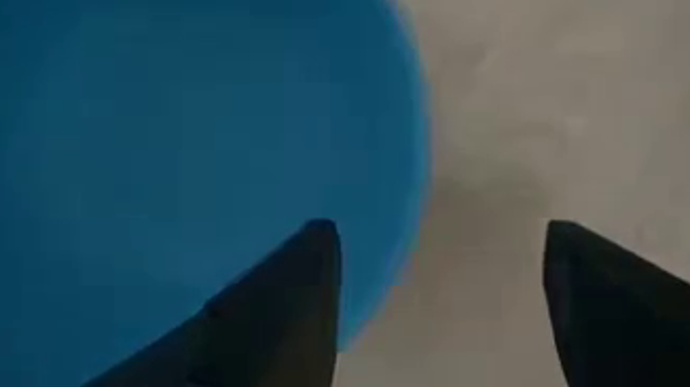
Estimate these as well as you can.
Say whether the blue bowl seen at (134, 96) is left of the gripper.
yes
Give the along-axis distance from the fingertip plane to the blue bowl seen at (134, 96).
That'd be 12.0 cm.
